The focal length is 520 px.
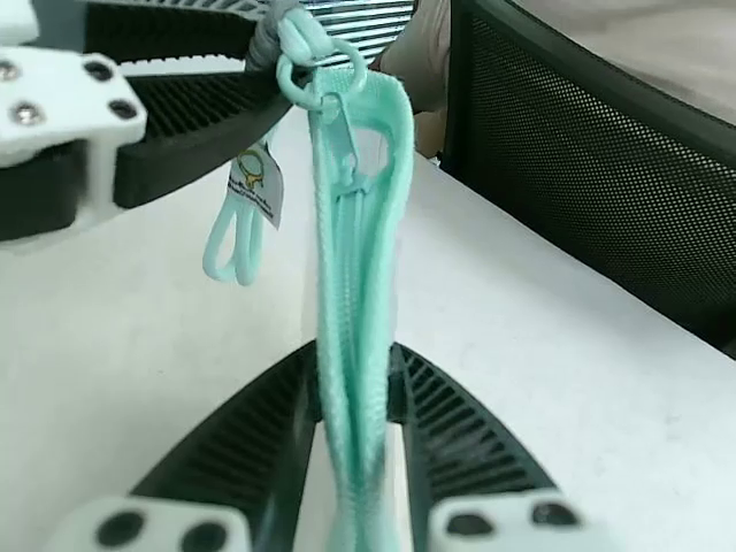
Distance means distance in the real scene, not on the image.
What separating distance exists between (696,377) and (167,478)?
1.268ft

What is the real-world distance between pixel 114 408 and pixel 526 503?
9.41 inches

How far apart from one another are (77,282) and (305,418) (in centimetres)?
24.4

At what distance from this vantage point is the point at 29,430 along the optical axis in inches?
9.57

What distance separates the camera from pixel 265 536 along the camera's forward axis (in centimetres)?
7.8

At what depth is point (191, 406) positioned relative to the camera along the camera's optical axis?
0.269 metres

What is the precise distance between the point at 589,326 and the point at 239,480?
0.337 m

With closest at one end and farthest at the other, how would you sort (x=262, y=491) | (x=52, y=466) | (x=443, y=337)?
(x=262, y=491)
(x=52, y=466)
(x=443, y=337)

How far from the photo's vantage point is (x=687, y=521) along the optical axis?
0.299m

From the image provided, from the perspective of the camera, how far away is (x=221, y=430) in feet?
0.317

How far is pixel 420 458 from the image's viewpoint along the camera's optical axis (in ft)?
0.302

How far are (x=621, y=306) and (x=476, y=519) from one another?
36.1 centimetres

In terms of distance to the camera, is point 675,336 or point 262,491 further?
point 675,336

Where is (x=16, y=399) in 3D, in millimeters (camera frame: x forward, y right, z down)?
(250, -175, 59)

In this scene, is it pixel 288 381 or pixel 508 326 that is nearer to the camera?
pixel 288 381

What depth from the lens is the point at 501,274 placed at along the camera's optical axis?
0.384m

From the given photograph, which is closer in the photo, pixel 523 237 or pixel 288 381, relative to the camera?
pixel 288 381

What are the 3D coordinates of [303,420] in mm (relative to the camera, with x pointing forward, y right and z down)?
(106, -16, 29)

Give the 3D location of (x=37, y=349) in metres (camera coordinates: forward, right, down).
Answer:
(0.267, -0.176, 0.037)

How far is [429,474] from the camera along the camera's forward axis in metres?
0.088

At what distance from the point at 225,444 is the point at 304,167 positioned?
0.332 metres

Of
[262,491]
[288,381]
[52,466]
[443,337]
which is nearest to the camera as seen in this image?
[262,491]

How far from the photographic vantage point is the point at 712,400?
35.9 cm
